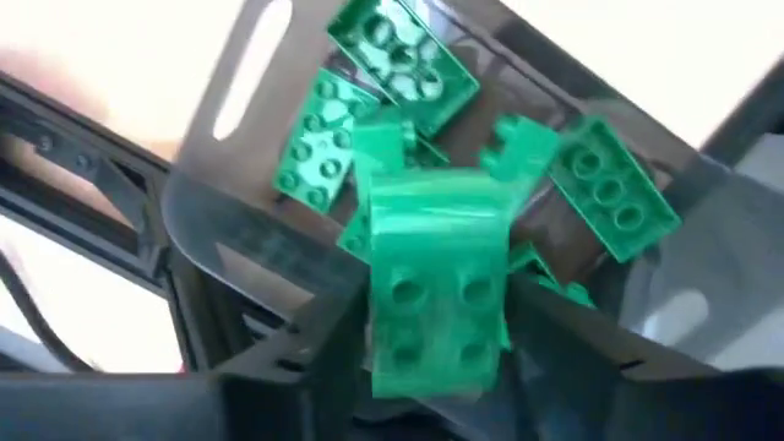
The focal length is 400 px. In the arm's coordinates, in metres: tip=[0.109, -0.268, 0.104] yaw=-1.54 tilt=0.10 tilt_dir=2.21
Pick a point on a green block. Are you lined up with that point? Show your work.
Green block: pixel (437, 294)
Where the gripper would land: (431, 293)
Offset right in the image ≈ 0.001 m
Offset up in the image ≈ 0.008 m
Image right, in the arm's axes = (cos(yaw), sin(yaw)) = (cos(-1.54), sin(-1.54)) = (0.031, -1.000)
Image up, in the arm's axes = (-sin(yaw), cos(yaw)) = (1.000, 0.031)
Move = offset right * image right + offset up * image up = 0.001 * (0.031, -1.000) + 0.008 * (1.000, 0.031) = (0.008, -0.001) m
New position = tip + move = (0.109, -0.268) + (0.008, -0.001) = (0.117, -0.269) m
Length of the move = sqrt(0.008^2 + (-0.001)^2) = 0.008 m
Lined up (within 0.02 m)? 0.008 < 0.02, so yes
